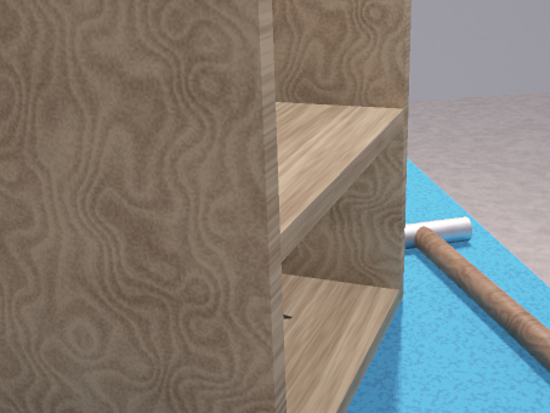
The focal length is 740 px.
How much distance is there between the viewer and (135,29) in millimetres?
344

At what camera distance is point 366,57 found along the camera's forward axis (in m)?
0.61

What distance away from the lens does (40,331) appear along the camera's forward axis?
435 mm

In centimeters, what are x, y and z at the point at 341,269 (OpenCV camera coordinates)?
(6.2, 5.8, 69.2)

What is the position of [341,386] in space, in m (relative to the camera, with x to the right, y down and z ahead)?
(0.048, 0.131, 0.537)

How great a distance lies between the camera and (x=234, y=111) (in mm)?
339

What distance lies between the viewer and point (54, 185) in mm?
394

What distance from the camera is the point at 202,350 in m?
0.39

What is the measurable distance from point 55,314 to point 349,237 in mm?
319

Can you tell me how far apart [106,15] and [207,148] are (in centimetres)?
7.8

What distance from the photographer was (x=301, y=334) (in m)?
0.61

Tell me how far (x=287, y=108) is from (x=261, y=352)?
299mm

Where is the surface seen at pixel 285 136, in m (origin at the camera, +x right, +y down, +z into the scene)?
(0.008, -0.052, 0.547)

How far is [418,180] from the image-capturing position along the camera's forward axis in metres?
1.01

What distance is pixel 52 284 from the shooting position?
41.9 cm
